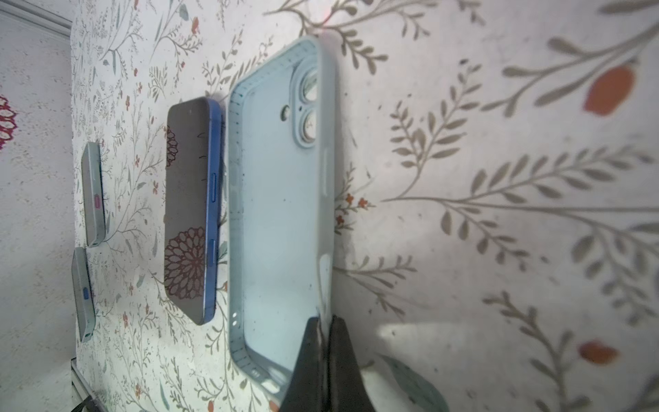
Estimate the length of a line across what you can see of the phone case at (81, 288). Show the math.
True size: about 15.3 cm
Edge pixels: (76, 247), (89, 339)
Apparent size = sqrt((89 - 76)^2 + (339 - 247)^2) = 93 px
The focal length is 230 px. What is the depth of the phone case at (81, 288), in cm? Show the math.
Distance = focal length * true size / apparent size = 230 * 15.3 / 93 = 37.8 cm
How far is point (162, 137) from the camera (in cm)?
21.7
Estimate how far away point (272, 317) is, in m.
0.120
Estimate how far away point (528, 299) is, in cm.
6.5
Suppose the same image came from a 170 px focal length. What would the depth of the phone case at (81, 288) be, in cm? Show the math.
Distance = focal length * true size / apparent size = 170 * 15.3 / 93 = 28.0 cm
